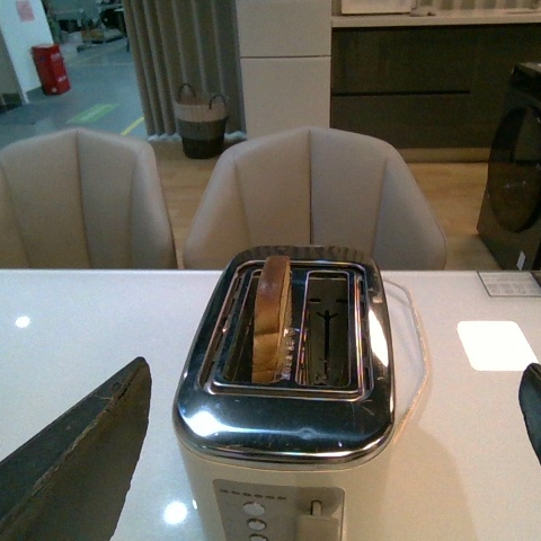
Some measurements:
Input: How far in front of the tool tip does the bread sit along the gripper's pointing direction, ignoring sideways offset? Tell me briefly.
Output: About 18.8 centimetres, forward only.
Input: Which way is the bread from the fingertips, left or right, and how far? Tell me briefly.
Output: About 2.8 centimetres left, I think.
